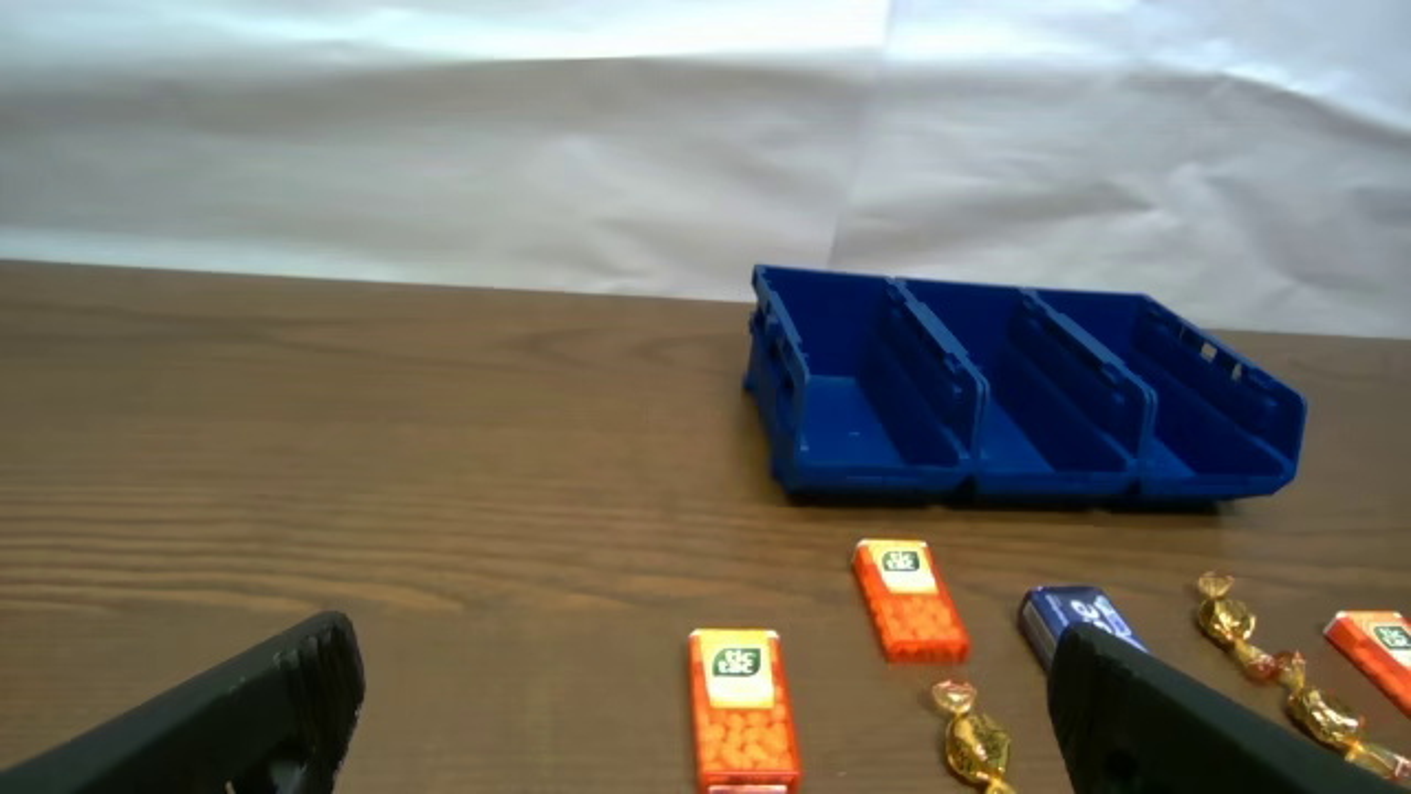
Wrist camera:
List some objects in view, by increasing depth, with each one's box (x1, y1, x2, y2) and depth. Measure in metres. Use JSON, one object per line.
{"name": "orange tic tac box", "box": [688, 629, 800, 794], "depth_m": 0.267}
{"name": "gold wrapped candy", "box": [930, 682, 1014, 794], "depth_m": 0.269}
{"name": "dark blue small box", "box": [1019, 584, 1146, 670], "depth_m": 0.321}
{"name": "orange tic tac box", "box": [853, 540, 970, 664], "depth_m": 0.322}
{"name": "gold wrapped candy", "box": [1197, 571, 1411, 781], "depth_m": 0.340}
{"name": "blue plastic bin", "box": [1041, 291, 1305, 498], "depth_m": 0.442}
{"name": "blue plastic bin", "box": [902, 280, 1155, 496], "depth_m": 0.445}
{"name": "blue plastic bin", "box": [745, 267, 983, 496], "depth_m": 0.509}

